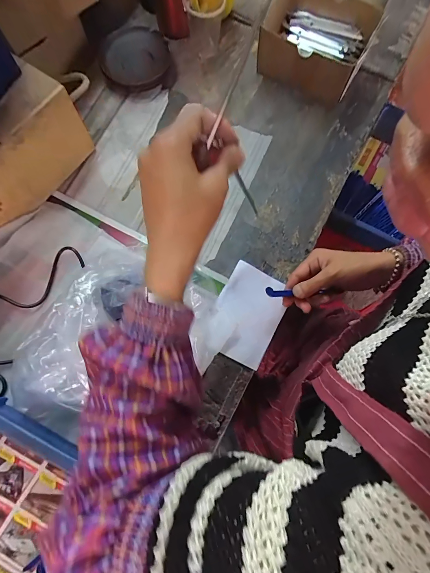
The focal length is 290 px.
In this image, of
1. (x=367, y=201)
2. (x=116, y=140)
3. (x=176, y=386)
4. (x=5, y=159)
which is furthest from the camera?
(x=367, y=201)

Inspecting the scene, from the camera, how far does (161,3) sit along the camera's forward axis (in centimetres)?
57.2

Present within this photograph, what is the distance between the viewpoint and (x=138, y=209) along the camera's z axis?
45.1 cm

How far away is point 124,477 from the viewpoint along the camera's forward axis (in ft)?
0.592

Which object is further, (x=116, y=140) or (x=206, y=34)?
(x=206, y=34)

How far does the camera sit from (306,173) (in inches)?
18.64

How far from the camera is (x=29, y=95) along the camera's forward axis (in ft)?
1.215

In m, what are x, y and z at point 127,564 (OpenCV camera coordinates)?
(-0.051, 0.162, 0.155)

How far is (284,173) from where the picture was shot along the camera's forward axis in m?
0.478

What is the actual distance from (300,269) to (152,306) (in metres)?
0.249

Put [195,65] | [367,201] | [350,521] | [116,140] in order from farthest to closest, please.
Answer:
[367,201] → [195,65] → [116,140] → [350,521]

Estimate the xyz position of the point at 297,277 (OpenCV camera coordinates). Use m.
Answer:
(0.113, -0.009, 0.392)

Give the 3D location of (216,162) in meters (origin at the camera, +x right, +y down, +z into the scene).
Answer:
(0.002, -0.100, 0.246)

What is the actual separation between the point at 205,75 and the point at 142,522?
626mm

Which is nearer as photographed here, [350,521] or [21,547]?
[350,521]

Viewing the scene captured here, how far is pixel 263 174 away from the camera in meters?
0.477

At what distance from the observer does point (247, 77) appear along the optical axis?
1.743ft

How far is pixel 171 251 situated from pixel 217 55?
505 mm

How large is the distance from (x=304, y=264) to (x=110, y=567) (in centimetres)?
35.3

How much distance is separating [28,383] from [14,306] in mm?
134

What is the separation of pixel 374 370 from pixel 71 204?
0.456 metres

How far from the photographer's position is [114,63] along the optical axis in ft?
1.630

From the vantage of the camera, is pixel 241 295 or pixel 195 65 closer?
pixel 241 295
